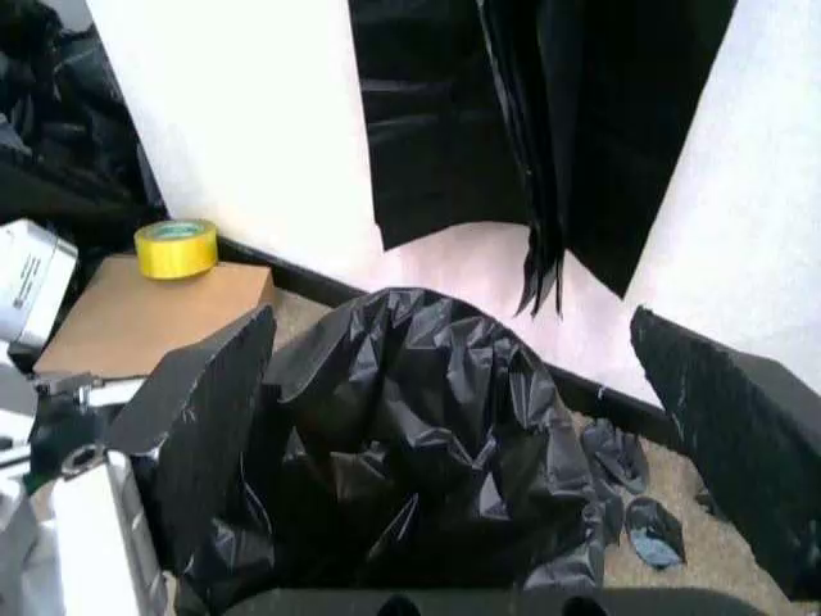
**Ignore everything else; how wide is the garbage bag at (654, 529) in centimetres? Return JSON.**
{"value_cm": 6.7}

